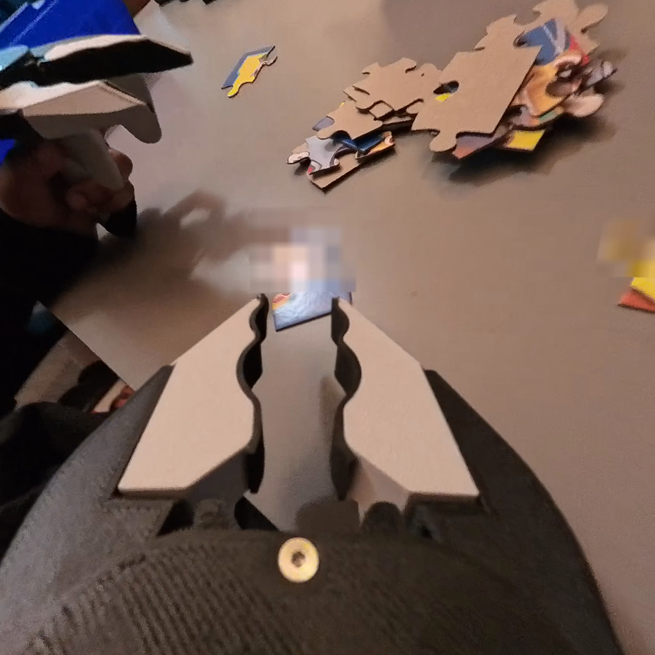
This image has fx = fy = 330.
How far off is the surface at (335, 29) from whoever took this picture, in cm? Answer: 32.1 centimeters
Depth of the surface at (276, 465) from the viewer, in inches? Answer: 6.1 inches
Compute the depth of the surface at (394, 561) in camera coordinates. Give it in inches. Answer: 2.0 inches
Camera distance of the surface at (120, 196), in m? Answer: 0.248 meters
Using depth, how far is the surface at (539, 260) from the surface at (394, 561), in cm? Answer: 15.3 centimeters
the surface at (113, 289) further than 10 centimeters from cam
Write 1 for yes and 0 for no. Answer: 1
